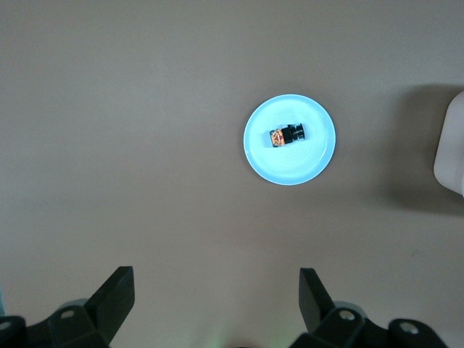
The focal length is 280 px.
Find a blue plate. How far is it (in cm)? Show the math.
Pixel: (293, 163)
Opposite edges: (257, 172), (322, 107)
Span in the image = √((322 - 257)² + (172 - 107)²) = 92 px
Physical span ≈ 18.5 cm
Depth = focal length · physical span / span in the image = 280 · 18.5 / 92 = 56.3 cm
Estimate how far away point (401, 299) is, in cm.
63.4
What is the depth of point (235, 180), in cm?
62.4
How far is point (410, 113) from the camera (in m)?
0.555
